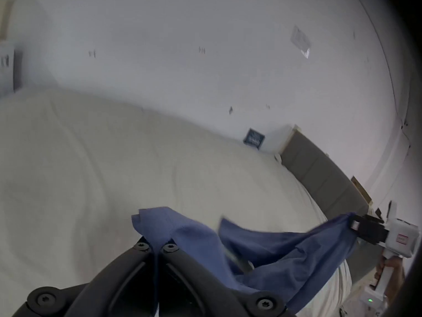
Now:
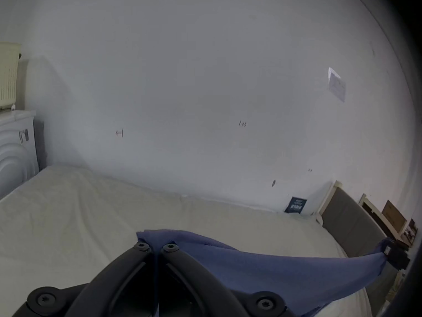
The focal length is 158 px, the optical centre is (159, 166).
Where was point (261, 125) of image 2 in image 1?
[220, 55]
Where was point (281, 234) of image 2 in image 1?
[236, 151]
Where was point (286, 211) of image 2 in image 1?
[244, 141]
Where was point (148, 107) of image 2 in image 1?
[121, 31]
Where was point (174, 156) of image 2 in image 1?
[140, 73]
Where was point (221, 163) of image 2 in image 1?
[181, 82]
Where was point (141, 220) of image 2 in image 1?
[105, 114]
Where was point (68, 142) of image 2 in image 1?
[44, 65]
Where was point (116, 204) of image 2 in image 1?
[83, 104]
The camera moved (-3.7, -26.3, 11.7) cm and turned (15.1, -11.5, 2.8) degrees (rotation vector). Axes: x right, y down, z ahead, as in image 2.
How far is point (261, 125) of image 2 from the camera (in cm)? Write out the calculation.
Match in image 1: (220, 55)
Lens distortion: too large to triangulate
Depth by eye ≈ 71.0 cm
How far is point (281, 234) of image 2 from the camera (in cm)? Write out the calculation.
Match in image 1: (236, 151)
Lens distortion: too large to triangulate
Depth by eye ≈ 62.7 cm
